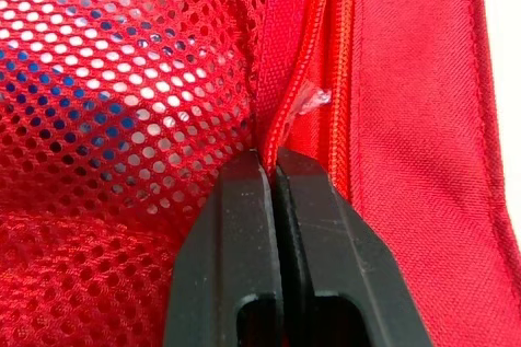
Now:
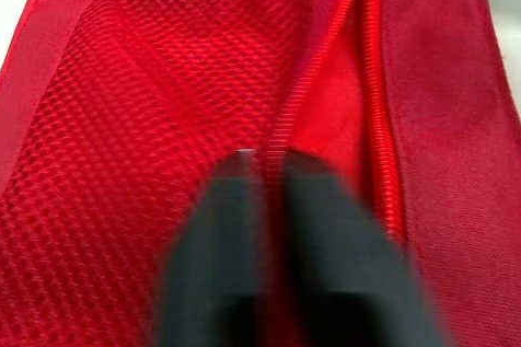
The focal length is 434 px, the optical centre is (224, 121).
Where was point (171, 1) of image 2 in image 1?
out of view
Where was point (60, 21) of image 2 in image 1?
out of view
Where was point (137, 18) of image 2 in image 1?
out of view
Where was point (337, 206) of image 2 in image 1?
on the gripper
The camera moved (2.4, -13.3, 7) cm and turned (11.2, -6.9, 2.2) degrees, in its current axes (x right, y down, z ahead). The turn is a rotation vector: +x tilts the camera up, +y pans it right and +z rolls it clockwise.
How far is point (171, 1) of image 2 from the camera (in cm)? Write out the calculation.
Match in image 1: out of view, so can't triangulate
Depth by eye ≈ 15.5 cm
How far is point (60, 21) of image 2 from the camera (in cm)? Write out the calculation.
Match in image 1: out of view, so can't triangulate
Depth by eye ≈ 17.5 cm
